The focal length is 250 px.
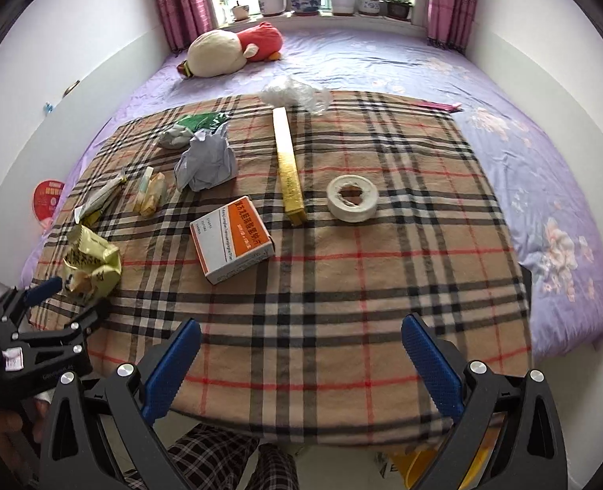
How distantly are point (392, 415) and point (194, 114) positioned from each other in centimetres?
41.0

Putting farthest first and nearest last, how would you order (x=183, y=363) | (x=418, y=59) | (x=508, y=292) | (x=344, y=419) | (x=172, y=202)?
(x=418, y=59) → (x=172, y=202) → (x=508, y=292) → (x=344, y=419) → (x=183, y=363)

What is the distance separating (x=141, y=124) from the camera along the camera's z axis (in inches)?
12.60

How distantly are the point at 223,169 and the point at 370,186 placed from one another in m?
0.12

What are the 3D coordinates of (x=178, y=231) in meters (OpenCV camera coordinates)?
(-0.105, -0.012, 0.191)

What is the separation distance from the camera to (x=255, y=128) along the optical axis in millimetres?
256

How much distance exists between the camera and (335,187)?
0.609ft

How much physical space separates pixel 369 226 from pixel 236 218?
0.10 m

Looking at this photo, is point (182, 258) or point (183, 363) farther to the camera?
point (182, 258)

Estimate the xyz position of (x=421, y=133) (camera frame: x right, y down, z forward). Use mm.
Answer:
(137, -129, 236)

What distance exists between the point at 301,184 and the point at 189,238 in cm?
10.4

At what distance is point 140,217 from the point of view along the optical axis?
0.675 feet

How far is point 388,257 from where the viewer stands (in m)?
0.16

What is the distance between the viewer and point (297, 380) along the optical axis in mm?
130

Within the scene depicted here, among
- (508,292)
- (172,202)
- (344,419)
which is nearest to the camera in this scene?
(344,419)

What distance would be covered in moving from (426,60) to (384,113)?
1316mm

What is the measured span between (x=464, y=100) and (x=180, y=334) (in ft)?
3.98

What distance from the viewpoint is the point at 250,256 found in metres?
0.16

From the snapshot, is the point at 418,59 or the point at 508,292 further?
the point at 418,59

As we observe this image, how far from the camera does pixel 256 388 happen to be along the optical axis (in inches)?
5.06

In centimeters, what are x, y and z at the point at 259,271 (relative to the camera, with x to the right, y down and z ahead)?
(-2.9, 1.8, 16.7)

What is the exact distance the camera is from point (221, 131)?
0.690ft

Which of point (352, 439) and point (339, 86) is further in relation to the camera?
point (339, 86)
